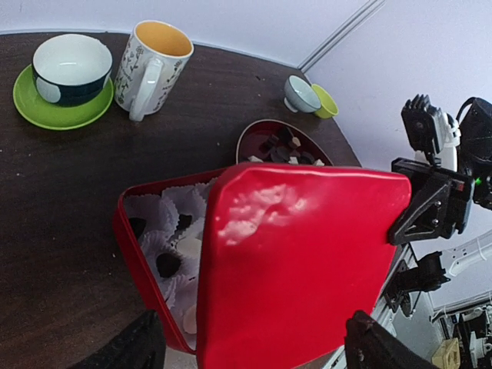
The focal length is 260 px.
Pick the item nearer the photo's left edge: the lid or the patterned mug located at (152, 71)?
the patterned mug

To shift a zoomed-in viewing window from the lid over to the patterned mug, would the window move right or left?
left

If the camera may only move in a straight line, which of the patterned mug or the lid is the longer trip to bump?
the patterned mug

Suppose a radar at the camera lens pinged once. Would the echo off the patterned mug arrive after the echo off the lid?
yes

